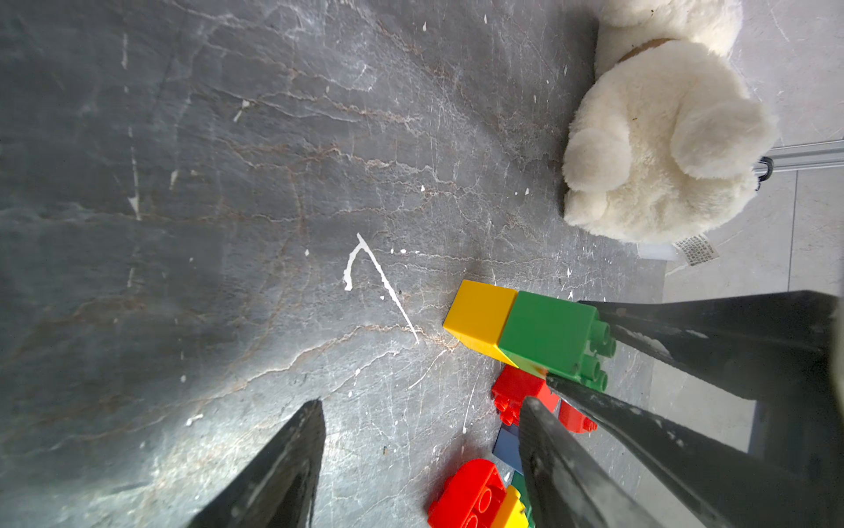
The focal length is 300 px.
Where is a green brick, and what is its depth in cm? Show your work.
Location: (555, 334)
Opposite edges: (551, 372), (566, 300)
Apparent size = sqrt((566 - 551)^2 + (372 - 300)^2) = 74 px
Actual size: about 3.3 cm
Depth = focal length * actual size / apparent size = 300 * 3.3 / 74 = 13.4 cm
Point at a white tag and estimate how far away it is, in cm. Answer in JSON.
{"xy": [699, 251], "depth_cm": 27.2}
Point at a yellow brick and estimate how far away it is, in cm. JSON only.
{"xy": [479, 312], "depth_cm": 17.3}
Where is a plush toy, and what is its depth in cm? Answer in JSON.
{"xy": [672, 133], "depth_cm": 22.6}
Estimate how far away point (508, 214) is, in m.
0.22
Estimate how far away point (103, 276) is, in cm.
8.6
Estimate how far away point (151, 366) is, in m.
0.09
